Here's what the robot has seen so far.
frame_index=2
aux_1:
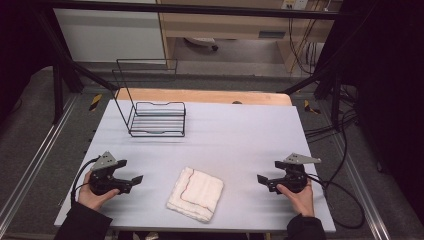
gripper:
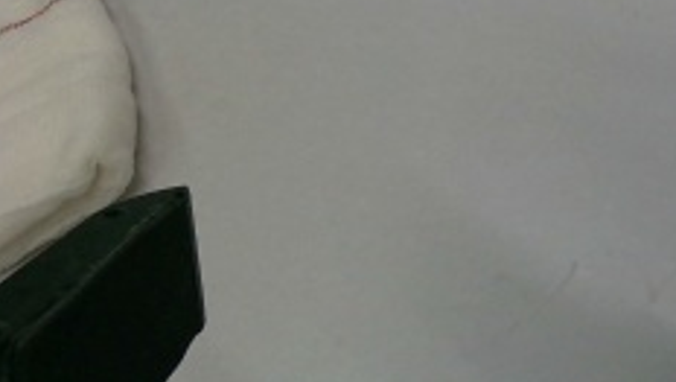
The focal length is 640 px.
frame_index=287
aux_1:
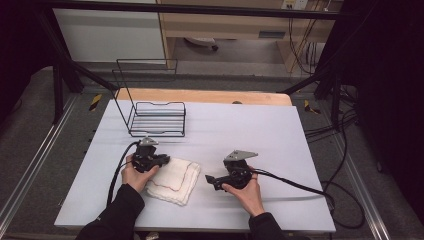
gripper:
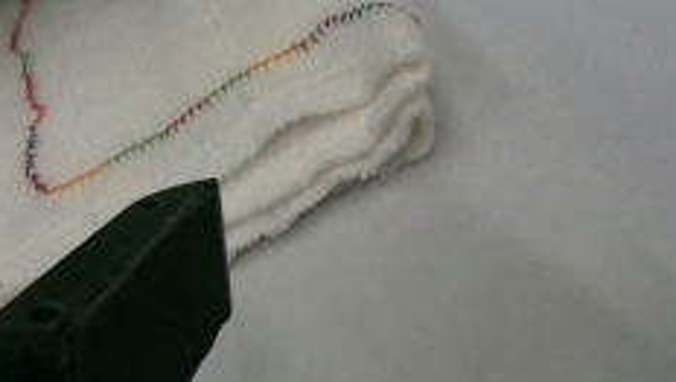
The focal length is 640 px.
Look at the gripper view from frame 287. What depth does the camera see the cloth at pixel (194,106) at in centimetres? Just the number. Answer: 17.4
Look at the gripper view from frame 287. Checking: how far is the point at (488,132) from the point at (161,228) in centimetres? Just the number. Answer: 9.5
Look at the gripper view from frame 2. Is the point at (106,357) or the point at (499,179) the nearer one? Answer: point at (106,357)
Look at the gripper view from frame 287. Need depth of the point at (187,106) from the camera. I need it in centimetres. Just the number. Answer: 17.5
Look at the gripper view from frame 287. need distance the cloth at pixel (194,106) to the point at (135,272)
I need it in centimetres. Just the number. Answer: 10.3
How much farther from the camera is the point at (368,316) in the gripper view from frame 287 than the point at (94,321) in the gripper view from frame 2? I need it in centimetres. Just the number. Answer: 6.7
